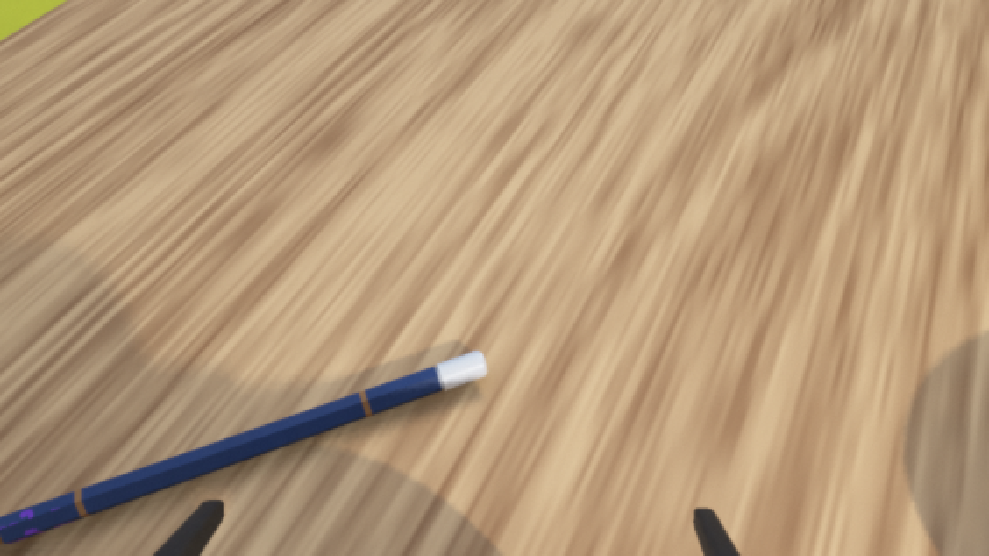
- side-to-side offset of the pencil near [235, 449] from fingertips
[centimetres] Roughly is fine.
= 7 left
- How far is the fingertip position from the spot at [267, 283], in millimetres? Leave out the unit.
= 156
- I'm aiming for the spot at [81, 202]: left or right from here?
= left
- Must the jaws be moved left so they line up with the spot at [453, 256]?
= Yep.
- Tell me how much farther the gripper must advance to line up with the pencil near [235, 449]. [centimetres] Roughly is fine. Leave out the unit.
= 7
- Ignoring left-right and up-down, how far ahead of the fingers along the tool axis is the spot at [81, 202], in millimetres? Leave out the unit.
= 187
